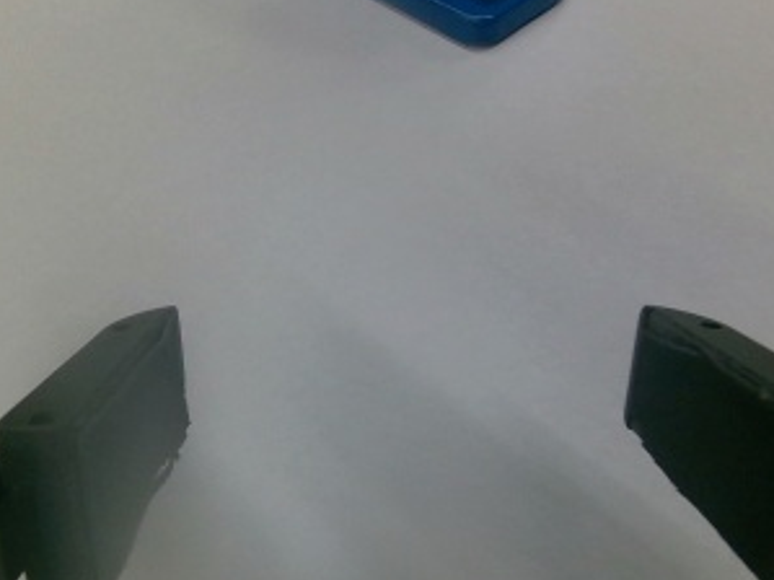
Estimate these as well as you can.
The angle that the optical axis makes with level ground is 59 degrees.
